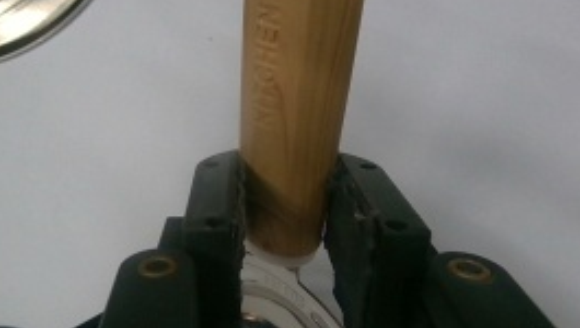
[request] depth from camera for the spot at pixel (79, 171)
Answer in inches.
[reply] around 8.0 in
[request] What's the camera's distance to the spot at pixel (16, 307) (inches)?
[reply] around 7.2 in
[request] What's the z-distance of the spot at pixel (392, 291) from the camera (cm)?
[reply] around 7.9 cm
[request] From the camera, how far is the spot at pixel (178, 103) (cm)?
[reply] around 21.4 cm
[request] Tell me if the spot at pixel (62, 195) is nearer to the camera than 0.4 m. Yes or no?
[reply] yes
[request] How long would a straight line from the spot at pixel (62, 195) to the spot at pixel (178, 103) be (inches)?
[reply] around 2.6 in
